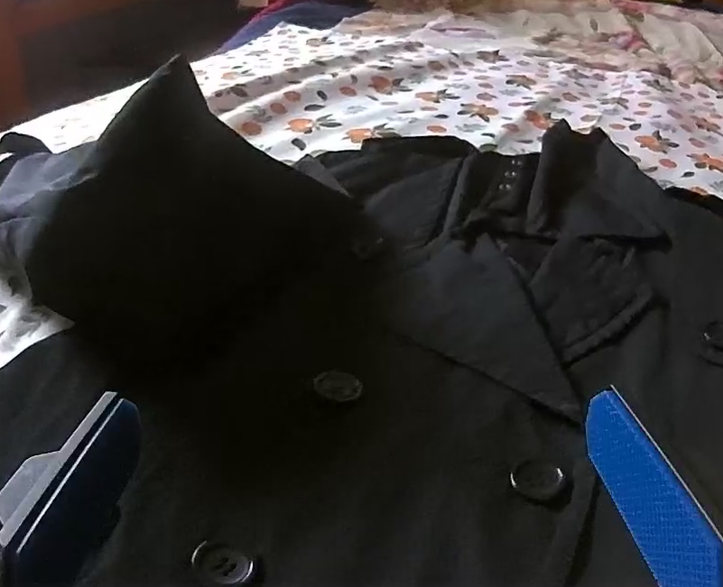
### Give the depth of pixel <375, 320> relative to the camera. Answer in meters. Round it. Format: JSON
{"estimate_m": 0.31}

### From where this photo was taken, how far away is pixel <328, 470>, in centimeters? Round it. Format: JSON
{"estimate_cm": 23}

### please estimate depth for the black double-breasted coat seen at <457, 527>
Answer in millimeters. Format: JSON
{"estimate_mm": 201}

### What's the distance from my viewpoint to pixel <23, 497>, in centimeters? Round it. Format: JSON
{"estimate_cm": 8}

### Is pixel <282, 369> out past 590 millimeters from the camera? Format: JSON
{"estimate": false}

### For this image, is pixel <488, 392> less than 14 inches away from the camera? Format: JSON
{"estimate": true}

